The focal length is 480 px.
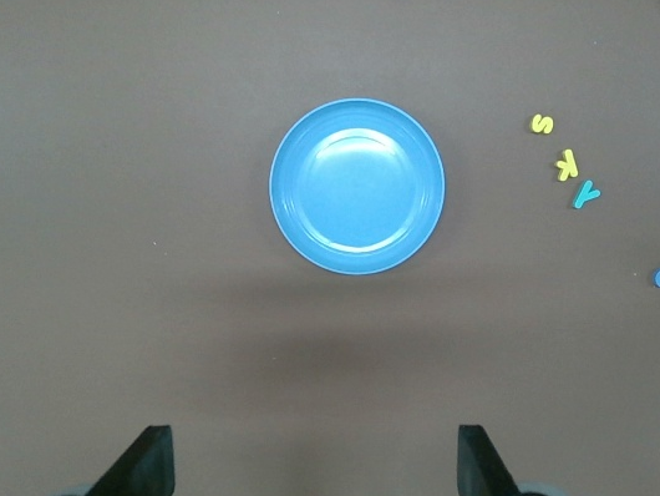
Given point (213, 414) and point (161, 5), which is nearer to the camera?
point (161, 5)

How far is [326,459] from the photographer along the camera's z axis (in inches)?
24.59

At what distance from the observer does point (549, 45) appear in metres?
0.535

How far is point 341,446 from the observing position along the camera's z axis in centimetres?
62.1

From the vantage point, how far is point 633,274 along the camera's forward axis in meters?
0.571

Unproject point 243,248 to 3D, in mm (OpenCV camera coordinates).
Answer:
(-104, 1, 585)

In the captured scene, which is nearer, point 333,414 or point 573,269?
point 573,269

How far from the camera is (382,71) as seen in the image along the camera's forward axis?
1.794 feet

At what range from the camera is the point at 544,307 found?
582 millimetres

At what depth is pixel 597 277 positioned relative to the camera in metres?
0.574

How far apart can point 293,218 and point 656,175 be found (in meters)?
0.431

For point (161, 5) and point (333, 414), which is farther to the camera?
point (333, 414)

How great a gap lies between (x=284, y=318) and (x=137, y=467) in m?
0.472

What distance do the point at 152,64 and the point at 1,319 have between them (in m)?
0.368

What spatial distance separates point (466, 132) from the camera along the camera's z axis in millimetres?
554

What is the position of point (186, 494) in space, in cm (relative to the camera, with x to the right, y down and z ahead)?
(-19.1, 32.7, 64.1)

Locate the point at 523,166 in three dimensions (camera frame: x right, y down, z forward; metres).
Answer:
(0.227, -0.096, 0.557)

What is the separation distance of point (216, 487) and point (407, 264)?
0.389 metres

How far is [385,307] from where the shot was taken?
23.23 inches

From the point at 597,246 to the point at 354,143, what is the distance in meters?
0.317

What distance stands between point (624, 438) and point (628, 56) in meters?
0.471
